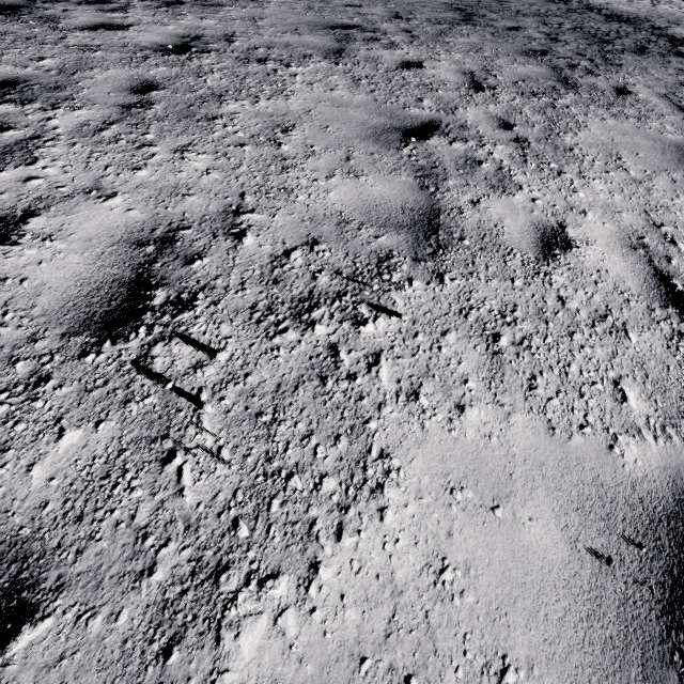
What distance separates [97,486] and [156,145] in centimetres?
266

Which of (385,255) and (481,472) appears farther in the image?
(385,255)

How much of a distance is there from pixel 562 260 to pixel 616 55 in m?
9.34

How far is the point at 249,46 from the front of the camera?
4.62 metres

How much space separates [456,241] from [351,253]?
92 cm

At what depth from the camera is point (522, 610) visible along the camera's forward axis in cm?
141

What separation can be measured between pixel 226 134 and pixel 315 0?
23.0ft

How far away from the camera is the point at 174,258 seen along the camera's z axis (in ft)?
7.06

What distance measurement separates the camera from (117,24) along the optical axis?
4414mm

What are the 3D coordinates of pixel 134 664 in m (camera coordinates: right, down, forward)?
(-0.69, 1.07, 1.13)

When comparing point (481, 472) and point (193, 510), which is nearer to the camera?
point (193, 510)

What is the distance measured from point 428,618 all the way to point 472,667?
0.22 m

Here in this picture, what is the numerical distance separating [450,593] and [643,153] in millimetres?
5849

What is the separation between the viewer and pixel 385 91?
4.36 m

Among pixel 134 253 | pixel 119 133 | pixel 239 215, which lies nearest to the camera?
pixel 134 253

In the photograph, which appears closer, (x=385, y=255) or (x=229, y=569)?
(x=229, y=569)

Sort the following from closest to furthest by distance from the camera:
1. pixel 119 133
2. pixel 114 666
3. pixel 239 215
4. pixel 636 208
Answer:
pixel 114 666 < pixel 239 215 < pixel 119 133 < pixel 636 208

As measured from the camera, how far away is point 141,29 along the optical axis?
4422 mm

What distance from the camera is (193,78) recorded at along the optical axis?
3660mm

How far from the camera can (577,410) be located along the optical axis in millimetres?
2029

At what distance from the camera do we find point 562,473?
1.79m

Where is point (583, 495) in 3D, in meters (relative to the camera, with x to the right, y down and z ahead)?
(1.23, 0.78, 1.74)

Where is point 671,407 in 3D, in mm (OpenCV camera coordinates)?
(2107, 420, 2186)
